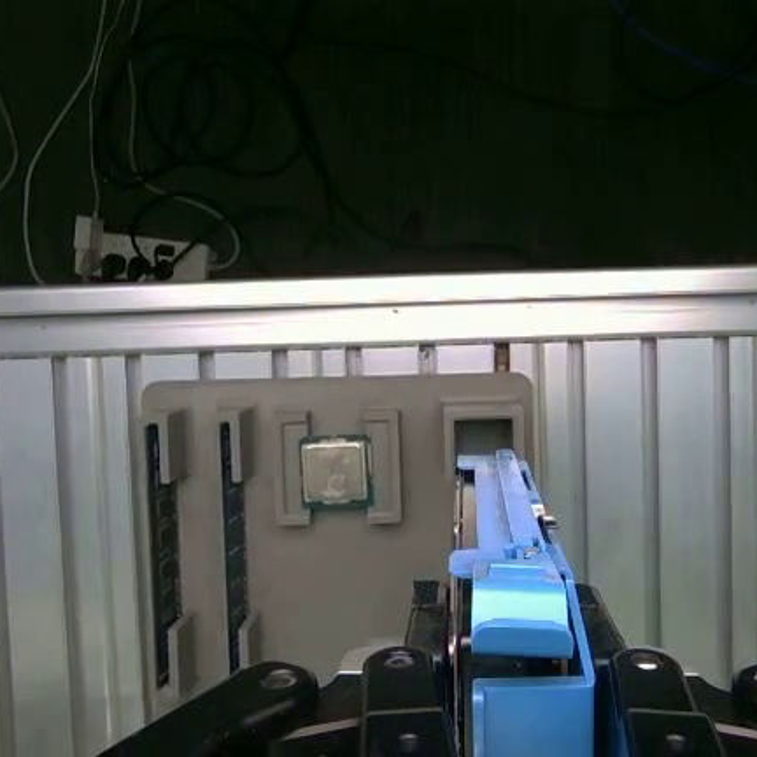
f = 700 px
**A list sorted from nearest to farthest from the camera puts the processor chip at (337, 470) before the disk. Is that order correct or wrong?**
Wrong

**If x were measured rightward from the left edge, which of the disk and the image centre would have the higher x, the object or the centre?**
The object

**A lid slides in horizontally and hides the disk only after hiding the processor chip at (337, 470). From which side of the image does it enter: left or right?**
Left

